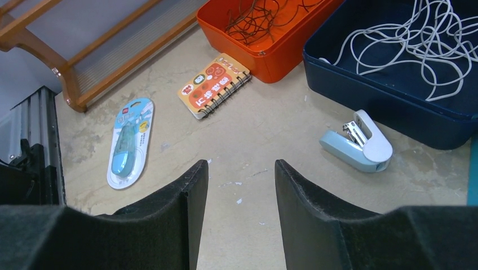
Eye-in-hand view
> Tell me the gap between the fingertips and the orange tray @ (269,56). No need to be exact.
The fingertips are 20 cm from the orange tray @ (269,56).
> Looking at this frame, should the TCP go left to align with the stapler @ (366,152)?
no
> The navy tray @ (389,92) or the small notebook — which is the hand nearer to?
The navy tray.
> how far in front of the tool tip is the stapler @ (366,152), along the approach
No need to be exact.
6 cm from the fingertips.
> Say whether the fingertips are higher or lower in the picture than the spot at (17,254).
The fingertips are higher in the picture.
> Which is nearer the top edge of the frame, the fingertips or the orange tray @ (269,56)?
The orange tray @ (269,56) is nearer the top of the frame than the fingertips.
